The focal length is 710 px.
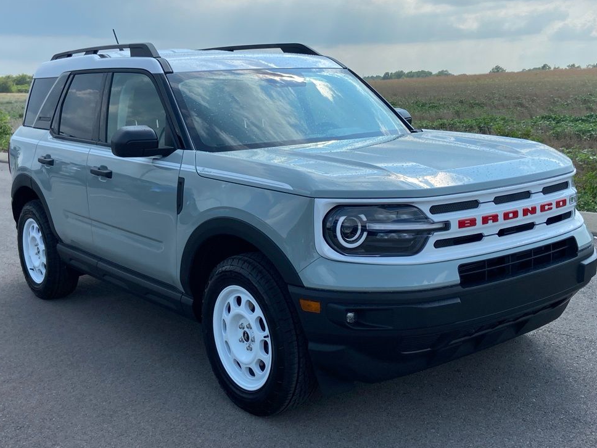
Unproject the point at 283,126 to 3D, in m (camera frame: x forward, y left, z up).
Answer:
(4.36, 0.09, 0.59)

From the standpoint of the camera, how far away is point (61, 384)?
14.0ft

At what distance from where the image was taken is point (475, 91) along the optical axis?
188 feet

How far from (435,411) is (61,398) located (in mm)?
2095

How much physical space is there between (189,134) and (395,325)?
1.75 m

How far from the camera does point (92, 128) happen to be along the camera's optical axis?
5.11 meters

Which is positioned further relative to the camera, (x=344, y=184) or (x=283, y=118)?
(x=283, y=118)

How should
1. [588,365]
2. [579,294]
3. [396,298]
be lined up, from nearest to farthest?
[396,298]
[588,365]
[579,294]

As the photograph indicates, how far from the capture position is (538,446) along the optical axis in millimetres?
3283

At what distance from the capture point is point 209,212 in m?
3.79

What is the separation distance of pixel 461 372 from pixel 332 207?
1568 mm

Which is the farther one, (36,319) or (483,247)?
(36,319)

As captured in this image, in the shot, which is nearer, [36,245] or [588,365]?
[588,365]

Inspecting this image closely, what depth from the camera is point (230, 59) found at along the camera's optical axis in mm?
4771

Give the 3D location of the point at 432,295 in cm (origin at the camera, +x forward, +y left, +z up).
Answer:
(311, -58, -31)

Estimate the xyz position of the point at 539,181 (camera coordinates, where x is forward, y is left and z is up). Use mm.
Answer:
(3571, -1209, 212)

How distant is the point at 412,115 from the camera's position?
35.9m

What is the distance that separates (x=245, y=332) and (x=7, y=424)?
1360 millimetres

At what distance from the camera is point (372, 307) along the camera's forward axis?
10.2 ft

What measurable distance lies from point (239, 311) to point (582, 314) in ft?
8.65

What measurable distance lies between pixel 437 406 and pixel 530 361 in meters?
0.83

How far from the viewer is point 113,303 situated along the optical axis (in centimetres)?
589

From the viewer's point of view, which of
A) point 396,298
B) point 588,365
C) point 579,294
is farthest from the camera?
point 579,294
